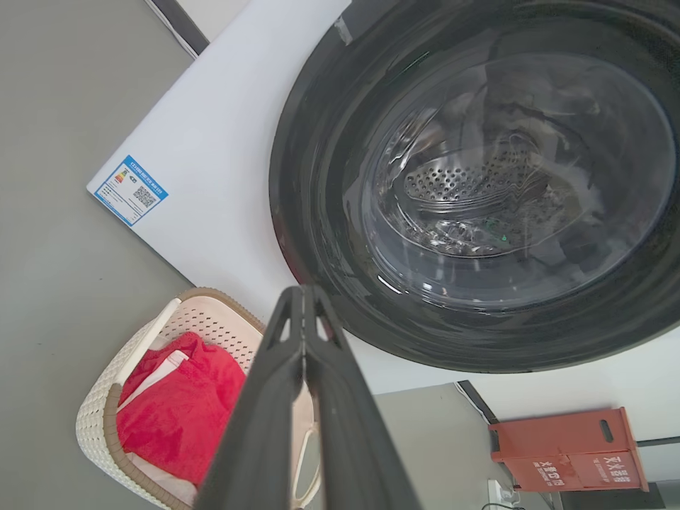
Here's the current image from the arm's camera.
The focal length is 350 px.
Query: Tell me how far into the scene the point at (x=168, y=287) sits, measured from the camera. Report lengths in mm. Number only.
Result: 541
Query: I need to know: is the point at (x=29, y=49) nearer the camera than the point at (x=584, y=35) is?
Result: No.
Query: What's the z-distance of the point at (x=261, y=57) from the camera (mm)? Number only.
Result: 314
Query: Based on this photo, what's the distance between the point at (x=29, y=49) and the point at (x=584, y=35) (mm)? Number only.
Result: 739
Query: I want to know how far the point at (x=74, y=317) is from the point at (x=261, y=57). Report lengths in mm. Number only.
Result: 396
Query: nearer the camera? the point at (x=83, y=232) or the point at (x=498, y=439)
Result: point at (x=83, y=232)
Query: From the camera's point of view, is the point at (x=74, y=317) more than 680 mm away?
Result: No.
